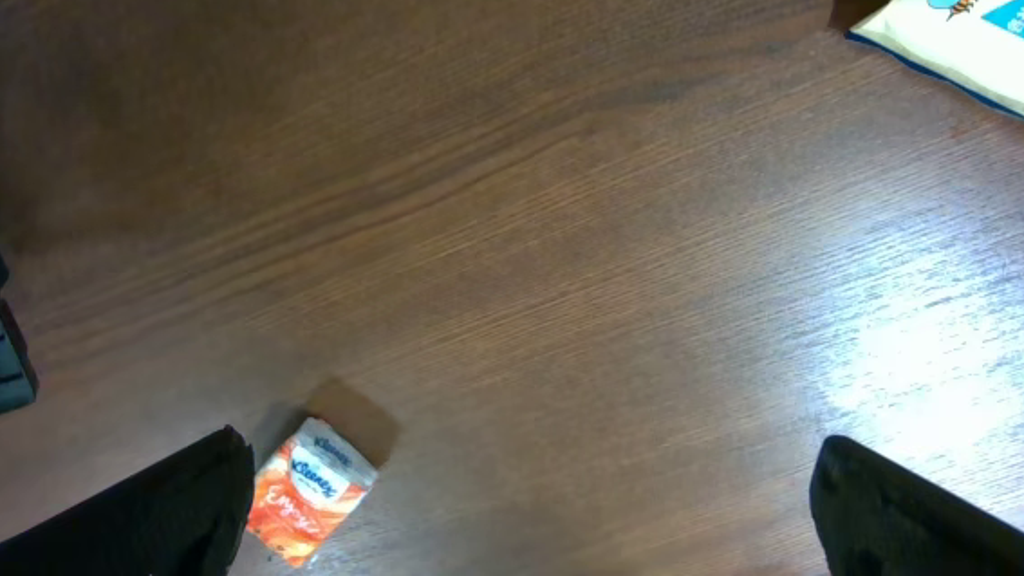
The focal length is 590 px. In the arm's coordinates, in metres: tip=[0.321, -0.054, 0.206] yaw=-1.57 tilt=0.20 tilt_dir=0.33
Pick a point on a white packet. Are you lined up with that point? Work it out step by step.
White packet: at (1003, 8)
Spot straight below the gripper: (559, 220)
Gap right in the image ≈ 0.179 m
Gap up in the image ≈ 0.098 m
Image right, in the arm's axes = (cos(yaw), sin(yaw)) = (cos(-1.57), sin(-1.57)) = (0.001, -1.000)
Image up, in the arm's axes = (-sin(yaw), cos(yaw)) = (1.000, 0.001)
Move = gap right · image right + gap up · image up = 0.179 · (0.001, -1.000) + 0.098 · (1.000, 0.001) = (0.098, -0.179) m
New position = tip + move = (0.321, -0.054) + (0.098, -0.179) = (0.419, -0.233) m
Length of the move = √(0.098² + (-0.179)²) = 0.204 m
Lined up (within 0.02 m)? 0.204 ≥ 0.02, so no
